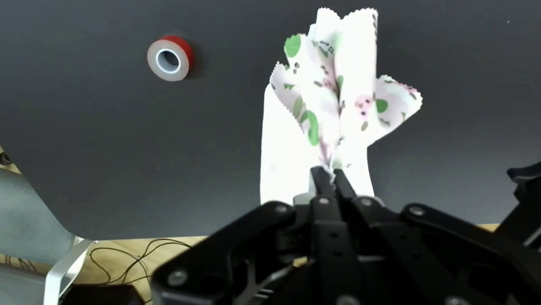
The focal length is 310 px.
Is the surface at column 71, row 248 farther from the camera than the surface at column 220, row 42, or is it the other way around?
=> the surface at column 71, row 248
What's the range from the camera to the surface at column 67, row 225?
=> 61.5 centimetres
Which is further into the scene, the surface at column 452, row 204 or the surface at column 329, row 289?
=> the surface at column 452, row 204
